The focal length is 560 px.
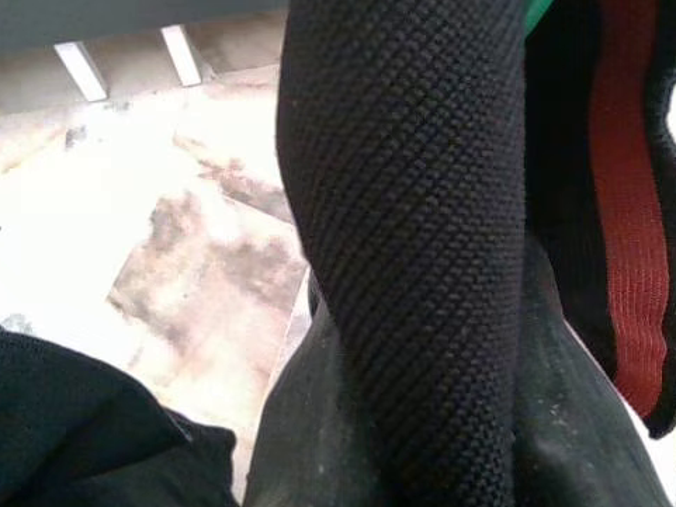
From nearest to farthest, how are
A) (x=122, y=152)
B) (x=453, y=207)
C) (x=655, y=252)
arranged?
1. (x=453, y=207)
2. (x=655, y=252)
3. (x=122, y=152)

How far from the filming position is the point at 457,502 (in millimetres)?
53

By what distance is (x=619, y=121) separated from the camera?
76 millimetres

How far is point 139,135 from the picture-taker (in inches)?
42.08

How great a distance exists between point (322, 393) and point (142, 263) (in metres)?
0.94

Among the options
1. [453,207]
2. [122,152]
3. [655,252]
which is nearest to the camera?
[453,207]

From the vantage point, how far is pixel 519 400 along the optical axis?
0.06 meters

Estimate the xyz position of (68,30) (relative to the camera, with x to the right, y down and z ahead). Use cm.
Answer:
(-42.3, -35.2, 90.4)

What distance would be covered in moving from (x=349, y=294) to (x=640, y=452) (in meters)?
0.04

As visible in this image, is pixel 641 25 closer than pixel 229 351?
Yes

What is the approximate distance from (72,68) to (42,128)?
14.4cm

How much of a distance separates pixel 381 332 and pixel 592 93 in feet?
0.16

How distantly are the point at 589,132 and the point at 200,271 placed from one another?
35.10 inches

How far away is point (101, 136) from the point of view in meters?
1.07

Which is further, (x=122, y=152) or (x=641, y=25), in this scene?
(x=122, y=152)

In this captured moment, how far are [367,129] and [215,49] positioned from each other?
47.92 inches

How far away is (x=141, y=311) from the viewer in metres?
0.91

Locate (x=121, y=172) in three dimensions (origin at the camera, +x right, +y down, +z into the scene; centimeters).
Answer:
(-38.5, -14.7, 103.2)

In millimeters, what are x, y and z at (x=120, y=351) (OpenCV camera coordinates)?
(-325, 147, 874)

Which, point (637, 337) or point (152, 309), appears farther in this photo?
point (152, 309)

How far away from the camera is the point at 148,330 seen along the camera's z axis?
89.3 centimetres

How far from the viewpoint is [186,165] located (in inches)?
40.63

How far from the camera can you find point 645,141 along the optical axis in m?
0.07
